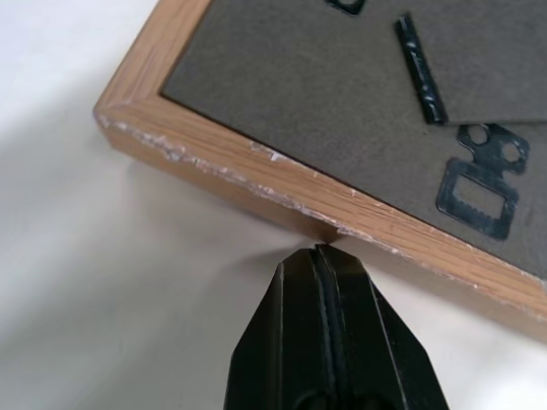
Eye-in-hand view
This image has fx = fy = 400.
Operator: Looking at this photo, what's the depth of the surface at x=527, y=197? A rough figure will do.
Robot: about 4 inches
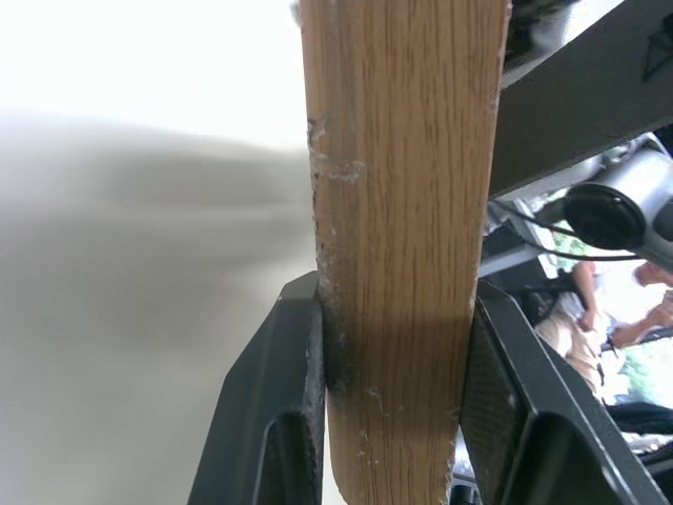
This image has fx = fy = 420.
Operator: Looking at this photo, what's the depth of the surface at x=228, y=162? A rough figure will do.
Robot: about 8 inches
